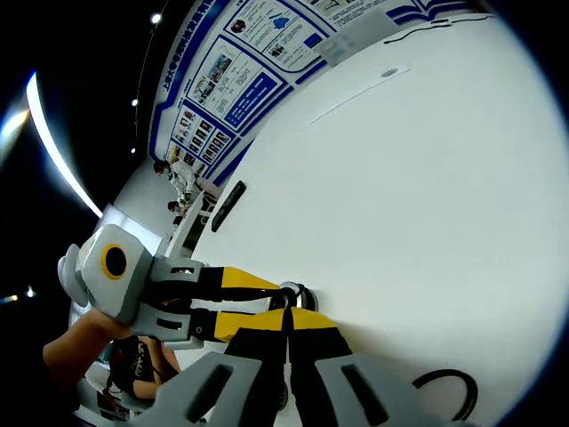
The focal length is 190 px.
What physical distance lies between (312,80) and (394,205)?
7.183ft

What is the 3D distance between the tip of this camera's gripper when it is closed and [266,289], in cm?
2.7

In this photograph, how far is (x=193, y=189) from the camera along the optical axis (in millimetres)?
2090

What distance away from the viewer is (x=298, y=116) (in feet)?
1.681

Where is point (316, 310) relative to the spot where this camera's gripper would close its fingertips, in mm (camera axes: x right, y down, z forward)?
(17, 7, 6)

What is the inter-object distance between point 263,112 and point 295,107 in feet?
6.091

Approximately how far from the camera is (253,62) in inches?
61.14

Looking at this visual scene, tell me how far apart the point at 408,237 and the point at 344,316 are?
6.9cm

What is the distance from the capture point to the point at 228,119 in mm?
2360

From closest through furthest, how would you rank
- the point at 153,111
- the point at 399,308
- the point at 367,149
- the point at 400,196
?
the point at 399,308 < the point at 400,196 < the point at 367,149 < the point at 153,111

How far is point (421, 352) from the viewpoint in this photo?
0.204ft

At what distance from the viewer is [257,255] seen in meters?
0.250

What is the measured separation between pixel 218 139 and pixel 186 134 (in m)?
0.669

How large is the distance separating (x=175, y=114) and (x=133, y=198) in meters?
2.178

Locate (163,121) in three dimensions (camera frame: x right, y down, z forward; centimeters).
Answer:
(-224.8, -177.9, 249.0)

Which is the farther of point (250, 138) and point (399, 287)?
point (250, 138)

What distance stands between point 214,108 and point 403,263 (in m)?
2.879

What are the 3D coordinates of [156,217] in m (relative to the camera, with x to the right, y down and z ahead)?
(-2.849, -0.062, 3.378)

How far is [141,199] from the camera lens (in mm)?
3248

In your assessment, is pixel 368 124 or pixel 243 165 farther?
pixel 243 165

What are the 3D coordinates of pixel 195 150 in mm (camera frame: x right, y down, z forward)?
(-1724, -1290, 3023)

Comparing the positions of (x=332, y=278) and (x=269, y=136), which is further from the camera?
(x=269, y=136)

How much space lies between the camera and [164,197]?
3.552 m

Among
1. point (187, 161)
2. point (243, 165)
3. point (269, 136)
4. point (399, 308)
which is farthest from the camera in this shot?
point (187, 161)

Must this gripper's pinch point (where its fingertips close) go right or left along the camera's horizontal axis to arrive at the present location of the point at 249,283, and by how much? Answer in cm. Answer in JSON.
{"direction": "left", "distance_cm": 3.5}

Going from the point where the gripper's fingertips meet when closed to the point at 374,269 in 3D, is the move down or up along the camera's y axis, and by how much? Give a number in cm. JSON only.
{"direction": "up", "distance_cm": 2.8}

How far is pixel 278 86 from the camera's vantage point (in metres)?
1.817
